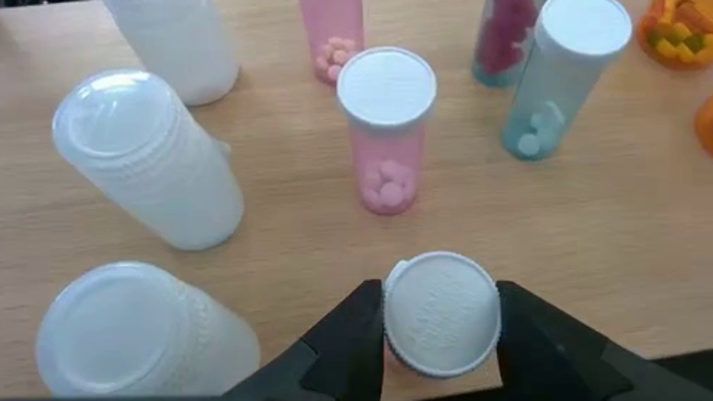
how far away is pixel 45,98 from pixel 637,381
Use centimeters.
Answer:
23.5 centimeters
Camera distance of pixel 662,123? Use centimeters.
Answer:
I'd say 18.3 centimeters.
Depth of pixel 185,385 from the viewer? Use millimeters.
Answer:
105 millimeters, roughly.
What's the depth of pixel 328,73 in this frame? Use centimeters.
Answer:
Somewhere near 19.7 centimeters.
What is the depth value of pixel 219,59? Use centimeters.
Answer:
Roughly 18.9 centimeters from the viewpoint.
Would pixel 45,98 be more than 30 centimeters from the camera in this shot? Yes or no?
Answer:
no
